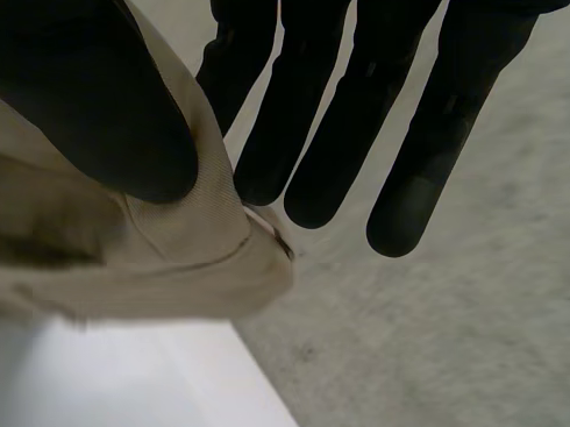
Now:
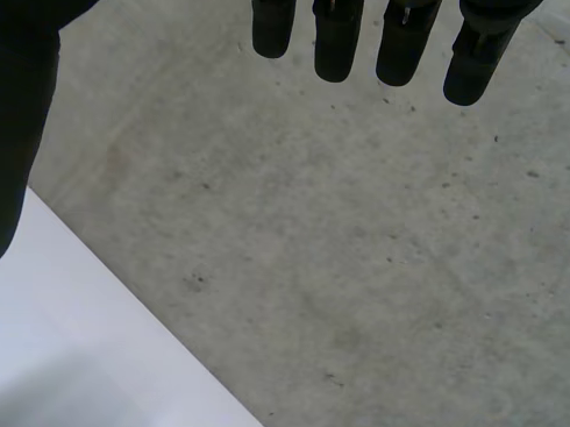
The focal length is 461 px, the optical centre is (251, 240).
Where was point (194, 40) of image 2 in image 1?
hidden
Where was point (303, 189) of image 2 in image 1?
[417, 281]
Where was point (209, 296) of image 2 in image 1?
[317, 367]
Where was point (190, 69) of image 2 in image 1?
hidden
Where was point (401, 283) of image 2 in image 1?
[513, 392]
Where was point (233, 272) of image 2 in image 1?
[341, 350]
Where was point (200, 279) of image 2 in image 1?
[310, 351]
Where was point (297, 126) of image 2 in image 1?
hidden
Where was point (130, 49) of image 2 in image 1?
hidden
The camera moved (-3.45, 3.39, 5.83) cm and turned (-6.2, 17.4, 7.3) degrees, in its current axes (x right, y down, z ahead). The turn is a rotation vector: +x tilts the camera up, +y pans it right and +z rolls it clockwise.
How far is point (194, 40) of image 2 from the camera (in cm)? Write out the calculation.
Same point in image 1: hidden, so can't triangulate
Depth ≈ 56.2 cm
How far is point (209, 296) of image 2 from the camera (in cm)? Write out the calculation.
Same point in image 1: (317, 367)
Lens distortion: small
With the camera's turn undone = (317, 367) rotated by (6.2, -17.4, -7.3) degrees = (188, 314)
Disparity in x = 188 - 209 = -21 px
Pixels from centre = 188 - 251 = -63 px
Depth = (focal length × move right - pixels from centre × move ahead) / disparity = (461 × (-3.45) - (-63) × 5.83) / (-21) = (-1590.45 - (-367.29)) / (-21) = -1223.16 / (-21) = 58.2 cm
